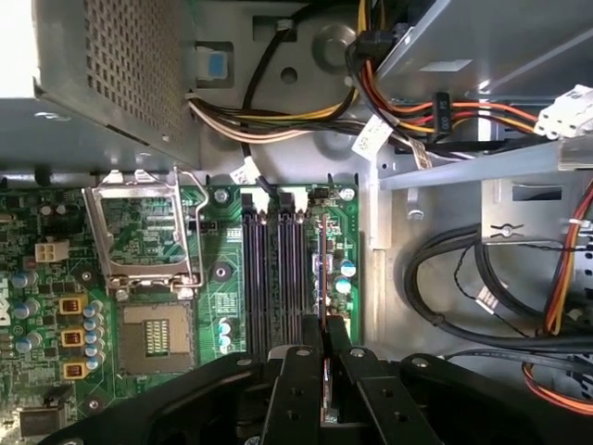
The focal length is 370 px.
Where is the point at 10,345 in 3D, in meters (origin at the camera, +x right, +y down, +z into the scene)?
(-0.161, 0.066, 0.203)

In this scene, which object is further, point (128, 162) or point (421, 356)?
point (128, 162)

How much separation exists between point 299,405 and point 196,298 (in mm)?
139

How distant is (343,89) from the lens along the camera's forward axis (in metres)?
0.22

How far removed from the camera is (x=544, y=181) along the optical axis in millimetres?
178

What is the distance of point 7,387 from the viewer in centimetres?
20.5

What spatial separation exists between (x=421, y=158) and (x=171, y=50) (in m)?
0.12

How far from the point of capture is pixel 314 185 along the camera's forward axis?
212 millimetres

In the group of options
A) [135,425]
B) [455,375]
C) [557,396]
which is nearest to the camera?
[135,425]

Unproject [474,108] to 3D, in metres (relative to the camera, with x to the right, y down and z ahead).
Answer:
(0.097, -0.064, 0.198)

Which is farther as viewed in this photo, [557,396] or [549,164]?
[557,396]

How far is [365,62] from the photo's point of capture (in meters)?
0.16

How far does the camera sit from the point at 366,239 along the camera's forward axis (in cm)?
22.5

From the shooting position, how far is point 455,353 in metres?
0.23

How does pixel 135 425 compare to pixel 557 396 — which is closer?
pixel 135 425

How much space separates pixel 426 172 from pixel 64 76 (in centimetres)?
12.5

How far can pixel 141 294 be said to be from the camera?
20.7 centimetres

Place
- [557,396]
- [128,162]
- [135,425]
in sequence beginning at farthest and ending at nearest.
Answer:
1. [557,396]
2. [128,162]
3. [135,425]

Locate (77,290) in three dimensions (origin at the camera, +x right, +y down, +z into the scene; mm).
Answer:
(-124, 36, 204)

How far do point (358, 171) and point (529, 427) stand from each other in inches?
6.48

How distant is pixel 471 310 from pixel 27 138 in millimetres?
247

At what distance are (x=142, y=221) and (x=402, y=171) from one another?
154 mm

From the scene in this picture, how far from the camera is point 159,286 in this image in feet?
0.68
